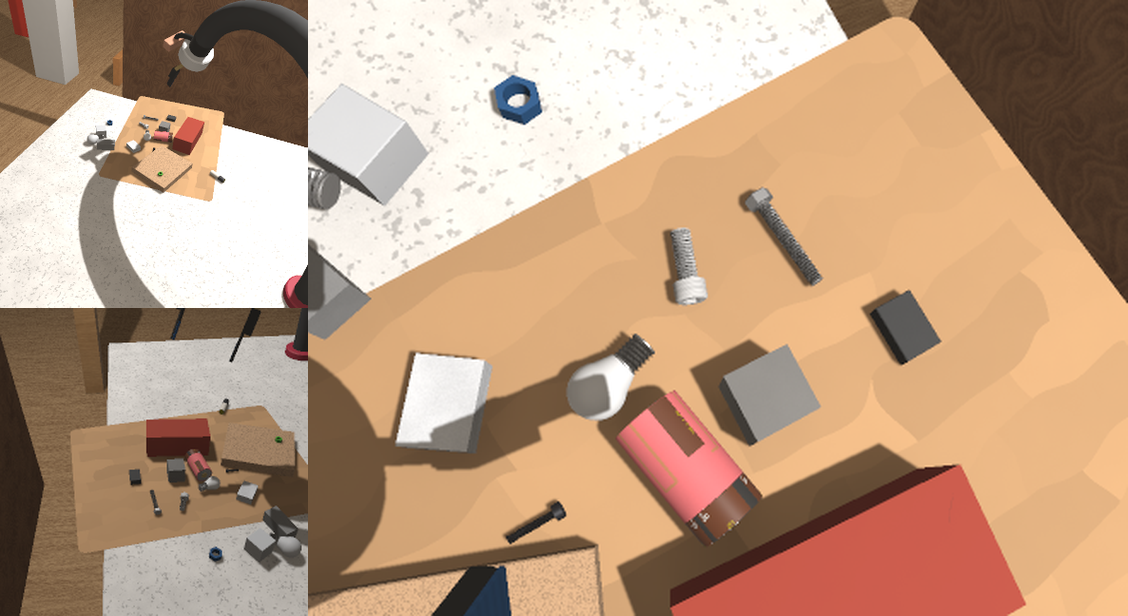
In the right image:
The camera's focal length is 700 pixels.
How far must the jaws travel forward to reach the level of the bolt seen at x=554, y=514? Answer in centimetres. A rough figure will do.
19 centimetres
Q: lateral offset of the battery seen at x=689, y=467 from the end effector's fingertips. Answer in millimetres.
60 millimetres left
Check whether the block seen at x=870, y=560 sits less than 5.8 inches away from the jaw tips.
No
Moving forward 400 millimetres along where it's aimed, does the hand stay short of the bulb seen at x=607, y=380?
No
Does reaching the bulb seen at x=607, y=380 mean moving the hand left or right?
Left
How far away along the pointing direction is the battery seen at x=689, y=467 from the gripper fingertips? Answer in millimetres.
189 millimetres
